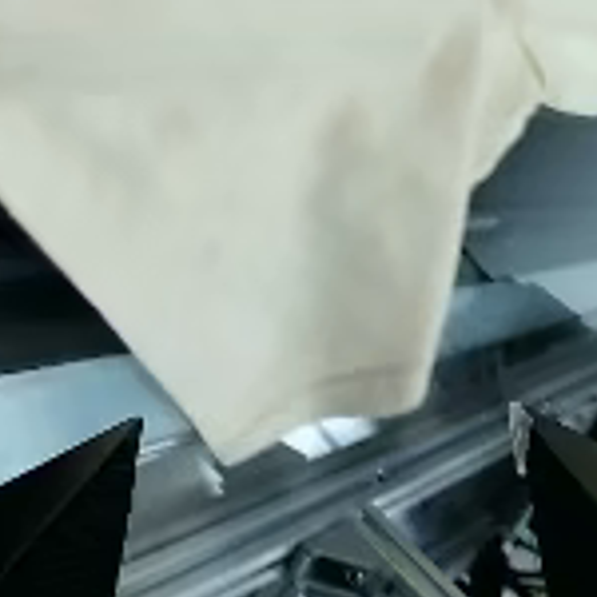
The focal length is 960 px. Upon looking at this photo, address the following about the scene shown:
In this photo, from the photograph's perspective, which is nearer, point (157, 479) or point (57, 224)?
point (57, 224)

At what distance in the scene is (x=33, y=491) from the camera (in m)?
0.10

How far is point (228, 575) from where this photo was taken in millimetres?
351

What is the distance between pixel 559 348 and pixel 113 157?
1.372 feet

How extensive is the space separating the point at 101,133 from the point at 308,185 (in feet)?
0.24

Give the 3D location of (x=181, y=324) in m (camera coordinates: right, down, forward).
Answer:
(-0.032, 0.007, 0.259)

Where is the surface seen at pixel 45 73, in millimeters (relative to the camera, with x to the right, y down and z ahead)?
(-49, -44, 188)

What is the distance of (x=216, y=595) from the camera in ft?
1.14

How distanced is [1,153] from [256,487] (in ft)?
0.67

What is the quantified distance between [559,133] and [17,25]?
273 millimetres

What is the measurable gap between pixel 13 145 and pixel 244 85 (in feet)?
0.19

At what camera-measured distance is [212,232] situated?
0.25 metres

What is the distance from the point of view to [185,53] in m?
0.21

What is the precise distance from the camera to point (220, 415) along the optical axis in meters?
0.29

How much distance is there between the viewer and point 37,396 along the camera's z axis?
0.24m

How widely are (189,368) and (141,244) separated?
0.05 m

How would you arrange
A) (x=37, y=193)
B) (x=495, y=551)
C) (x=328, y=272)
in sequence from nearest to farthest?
1. (x=37, y=193)
2. (x=328, y=272)
3. (x=495, y=551)

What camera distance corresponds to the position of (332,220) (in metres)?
0.28

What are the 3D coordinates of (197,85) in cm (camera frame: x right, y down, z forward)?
(-2.3, -4.8, 21.4)

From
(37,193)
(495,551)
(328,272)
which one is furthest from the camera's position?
(495,551)

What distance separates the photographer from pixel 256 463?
358mm

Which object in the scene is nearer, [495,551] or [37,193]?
[37,193]

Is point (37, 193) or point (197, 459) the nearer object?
point (37, 193)
